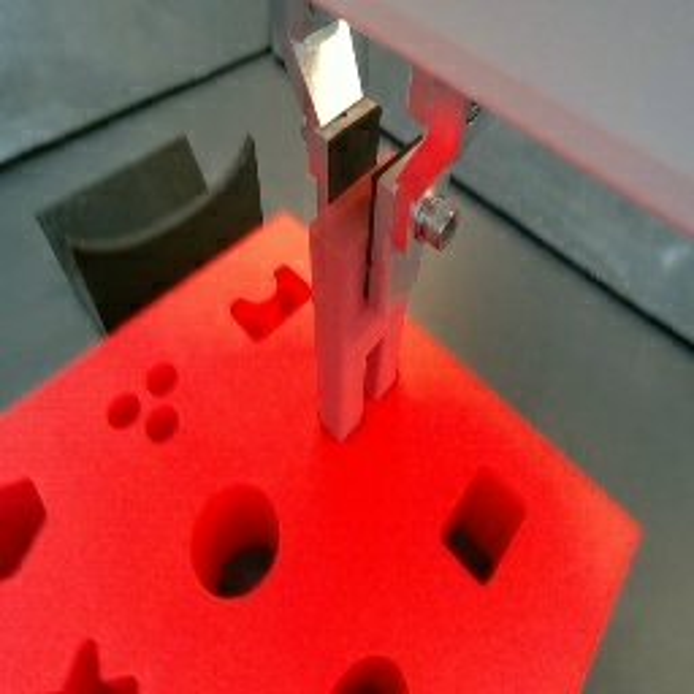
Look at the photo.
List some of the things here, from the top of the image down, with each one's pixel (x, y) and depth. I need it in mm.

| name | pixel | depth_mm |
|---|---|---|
| dark gray curved block | [134, 234] | 249 |
| red shape sorter board | [180, 516] | 172 |

